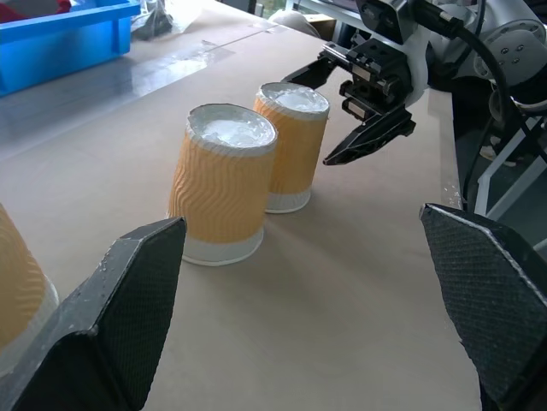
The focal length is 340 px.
If you measured straight from the point at 132,310 to the point at 301,291 with a ruler, what would you get?
16.9 cm.

Need the closer of the point at 161,327 and the point at 357,173 to the camera.
The point at 161,327.

Check: the point at 255,70 nearer than 20 cm to camera? Yes or no?
No.

Out of the point at 301,291 and the point at 132,310, which is closer in?
The point at 132,310.

